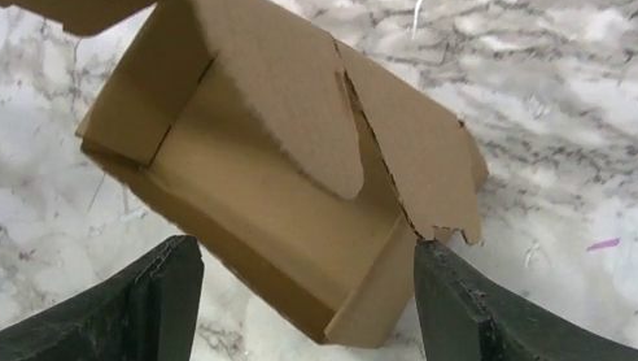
[request] More than 200 mm between the camera and the spot at pixel (71,118)? Format: JSON
[reply] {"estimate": true}
[request] Which has the lower depth value, the spot at pixel (632,151) or the spot at pixel (588,359)? Format: JSON
[reply] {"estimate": "spot at pixel (588,359)"}
[request] Depth to the spot at pixel (143,68), please. (in mm) Format: JSON
[reply] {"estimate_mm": 288}
[request] Depth to the spot at pixel (467,334), please. (in mm) Format: JSON
[reply] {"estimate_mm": 91}
[request] How far is the spot at pixel (139,287) from where the picture was taken (mm)? Format: JSON
[reply] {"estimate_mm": 105}
[request] From where this photo was taken, how far away is the spot at pixel (490,239) (mm)? Format: JSON
[reply] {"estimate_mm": 236}
[request] How far is the spot at pixel (139,287) located from the spot at pixel (632,151) (mm)? Format: JSON
[reply] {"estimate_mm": 200}
